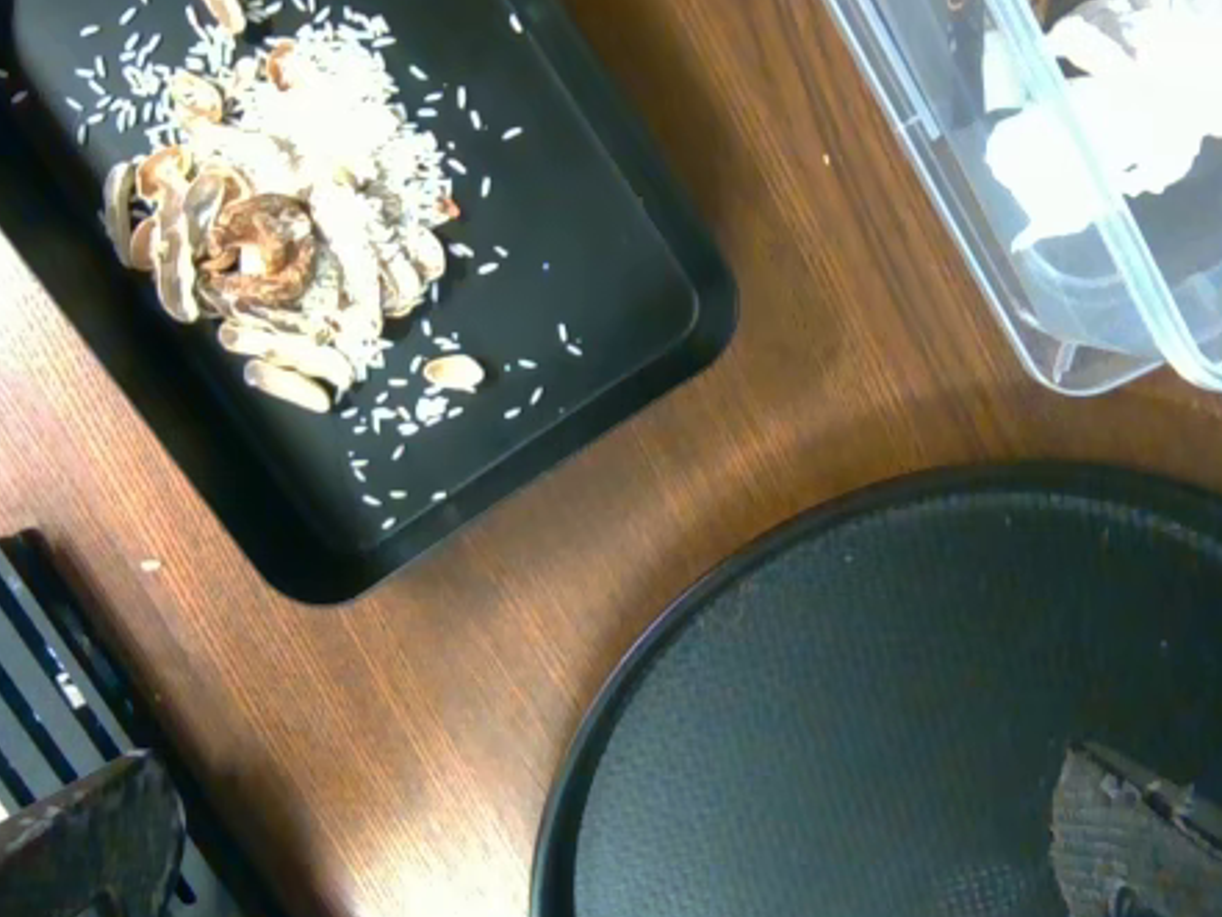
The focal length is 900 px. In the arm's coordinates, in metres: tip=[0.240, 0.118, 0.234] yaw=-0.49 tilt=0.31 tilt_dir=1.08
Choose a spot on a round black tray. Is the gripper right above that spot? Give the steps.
Round black tray: pixel (993, 613)
Where the gripper would land: (621, 471)
Offset right in the image: about 0.143 m
Offset up in the image: about -0.054 m
Image right, in the arm's axes = (cos(yaw), sin(yaw)) = (cos(-0.49), sin(-0.49)) = (0.882, -0.471)
Image up, in the arm's axes = (-sin(yaw), cos(yaw)) = (0.471, 0.882)
Move = offset right * image right + offset up * image up = 0.143 * (0.882, -0.471) + (-0.054) * (0.471, 0.882) = (0.101, -0.115) m
Target = tip + move = (0.240, 0.118) + (0.101, -0.115) = (0.341, 0.003) m
Distance to move = sqrt(0.101^2 + (-0.115)^2) = 0.153 m
Lined up (within 0.02 m)? 0.153 >= 0.02, so no
